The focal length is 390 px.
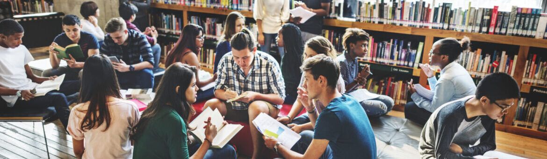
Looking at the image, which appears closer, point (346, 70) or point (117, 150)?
point (117, 150)

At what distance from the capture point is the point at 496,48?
4.20m

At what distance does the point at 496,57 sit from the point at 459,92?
4.22 feet

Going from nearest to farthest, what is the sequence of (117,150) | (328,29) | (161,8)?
(117,150) < (328,29) < (161,8)

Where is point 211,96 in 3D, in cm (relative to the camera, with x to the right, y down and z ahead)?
(-58, 15, 364)

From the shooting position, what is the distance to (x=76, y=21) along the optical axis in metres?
3.98

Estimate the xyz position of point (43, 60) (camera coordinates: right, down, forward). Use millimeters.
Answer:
(-2728, -230, 4625)

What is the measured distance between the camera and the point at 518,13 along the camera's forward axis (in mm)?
3691

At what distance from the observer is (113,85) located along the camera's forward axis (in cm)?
213

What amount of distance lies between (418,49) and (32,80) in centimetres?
387

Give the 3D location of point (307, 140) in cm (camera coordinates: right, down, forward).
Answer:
(22, 41, 258)

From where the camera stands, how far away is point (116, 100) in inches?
82.0

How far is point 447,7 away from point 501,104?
229 cm

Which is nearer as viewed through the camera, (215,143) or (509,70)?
(215,143)

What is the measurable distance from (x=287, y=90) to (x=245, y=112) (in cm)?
65

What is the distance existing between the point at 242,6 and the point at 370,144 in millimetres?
3637

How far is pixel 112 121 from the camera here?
2.02 metres

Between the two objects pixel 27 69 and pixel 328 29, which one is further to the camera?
pixel 328 29

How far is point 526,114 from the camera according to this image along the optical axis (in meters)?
3.93

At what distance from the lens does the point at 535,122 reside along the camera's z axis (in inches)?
153

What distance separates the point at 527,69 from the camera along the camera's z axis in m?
3.82

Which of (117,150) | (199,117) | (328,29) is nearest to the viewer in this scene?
(117,150)

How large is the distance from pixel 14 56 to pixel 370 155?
10.3 feet
